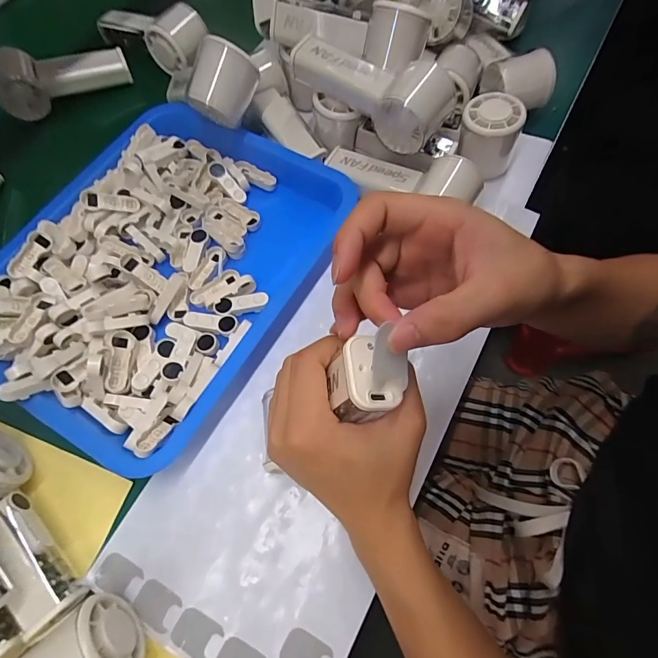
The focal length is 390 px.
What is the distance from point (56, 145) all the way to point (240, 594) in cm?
58.2

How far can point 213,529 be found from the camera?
30.1 centimetres

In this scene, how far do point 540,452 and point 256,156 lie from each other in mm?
452

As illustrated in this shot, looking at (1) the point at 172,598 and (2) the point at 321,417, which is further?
(1) the point at 172,598

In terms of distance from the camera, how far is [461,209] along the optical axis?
7.71 inches

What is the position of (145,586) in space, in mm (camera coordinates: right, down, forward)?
(-135, 191, 286)

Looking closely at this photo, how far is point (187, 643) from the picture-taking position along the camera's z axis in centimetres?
26.7

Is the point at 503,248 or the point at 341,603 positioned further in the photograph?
the point at 341,603

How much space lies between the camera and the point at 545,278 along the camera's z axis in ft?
0.650

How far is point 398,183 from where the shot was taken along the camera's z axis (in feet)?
1.268

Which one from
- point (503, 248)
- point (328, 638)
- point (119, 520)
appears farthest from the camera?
point (119, 520)

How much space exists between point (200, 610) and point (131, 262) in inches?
11.55

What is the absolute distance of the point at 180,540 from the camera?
0.985 feet

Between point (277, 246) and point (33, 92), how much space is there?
1.211 ft

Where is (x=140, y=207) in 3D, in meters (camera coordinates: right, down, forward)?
(-0.191, -0.122, 0.411)

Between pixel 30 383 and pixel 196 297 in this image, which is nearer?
pixel 30 383

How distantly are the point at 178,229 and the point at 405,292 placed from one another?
0.274m

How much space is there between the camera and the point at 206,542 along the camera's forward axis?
0.298 metres

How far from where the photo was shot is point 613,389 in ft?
1.542

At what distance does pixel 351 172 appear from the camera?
0.402 metres

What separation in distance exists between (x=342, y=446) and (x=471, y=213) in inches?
5.23

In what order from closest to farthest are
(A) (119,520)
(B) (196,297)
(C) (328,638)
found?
1. (C) (328,638)
2. (A) (119,520)
3. (B) (196,297)

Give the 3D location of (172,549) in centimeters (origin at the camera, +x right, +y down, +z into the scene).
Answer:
(-11.9, 17.0, 29.7)
